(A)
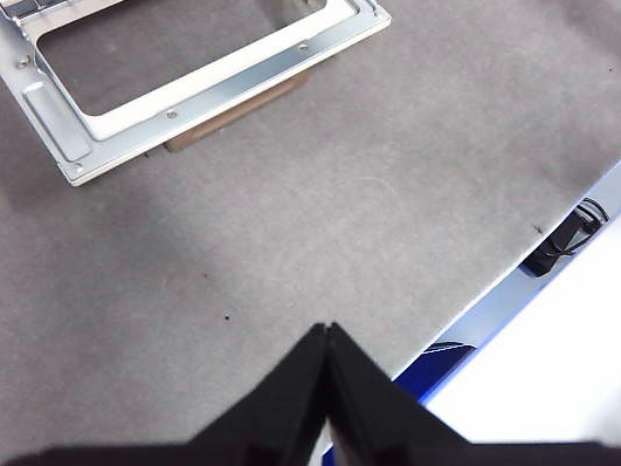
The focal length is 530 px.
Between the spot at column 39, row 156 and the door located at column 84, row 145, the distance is 7 cm.
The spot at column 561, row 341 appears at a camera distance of 42 cm.
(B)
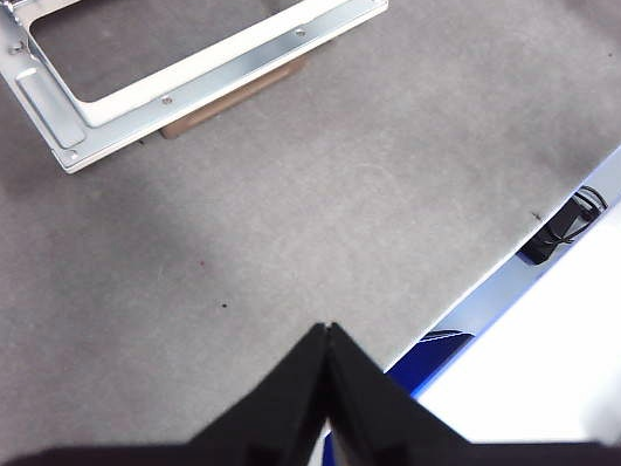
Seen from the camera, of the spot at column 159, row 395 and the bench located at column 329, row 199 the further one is the bench located at column 329, row 199.
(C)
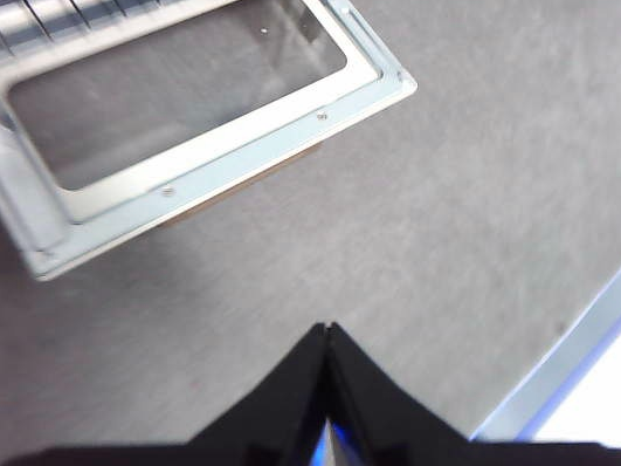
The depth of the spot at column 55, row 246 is 30 cm.
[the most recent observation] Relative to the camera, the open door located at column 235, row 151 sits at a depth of 35 cm.
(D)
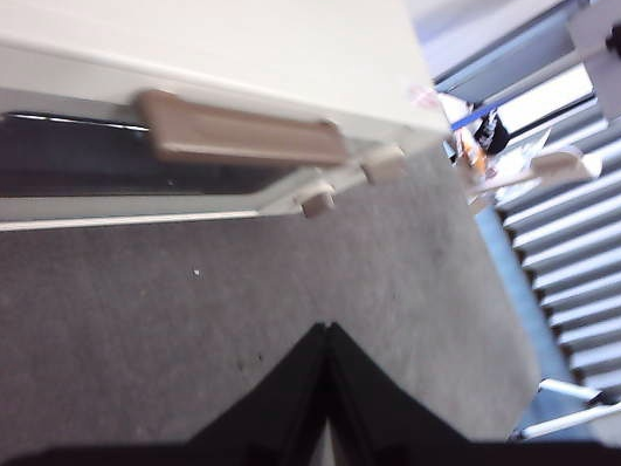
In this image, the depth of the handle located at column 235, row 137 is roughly 24 cm.
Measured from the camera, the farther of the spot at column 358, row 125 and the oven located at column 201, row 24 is the spot at column 358, row 125.
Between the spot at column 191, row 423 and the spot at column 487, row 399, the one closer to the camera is the spot at column 191, row 423.
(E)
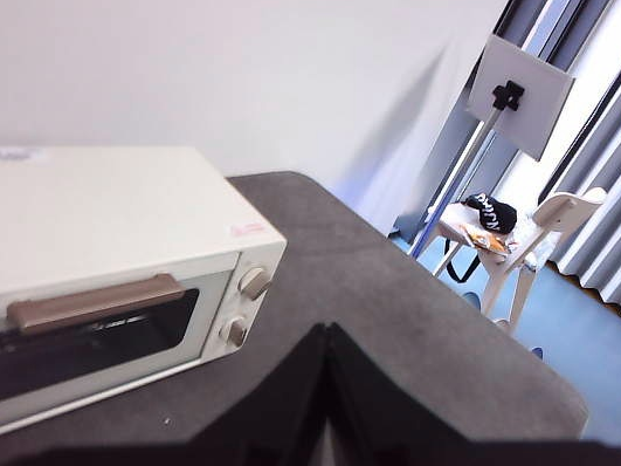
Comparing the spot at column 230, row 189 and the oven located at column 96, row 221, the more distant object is the spot at column 230, row 189.
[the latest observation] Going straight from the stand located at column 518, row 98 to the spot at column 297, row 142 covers 55 cm.
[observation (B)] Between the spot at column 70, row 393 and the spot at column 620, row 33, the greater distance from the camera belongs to the spot at column 620, row 33.
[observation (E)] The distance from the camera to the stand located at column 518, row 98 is 127 cm.
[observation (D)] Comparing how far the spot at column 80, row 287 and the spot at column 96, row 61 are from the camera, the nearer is the spot at column 96, row 61.
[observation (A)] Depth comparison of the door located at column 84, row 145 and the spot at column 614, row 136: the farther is the spot at column 614, row 136.
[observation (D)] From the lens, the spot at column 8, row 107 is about 20 cm away.
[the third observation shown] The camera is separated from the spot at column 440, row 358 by 38 cm.
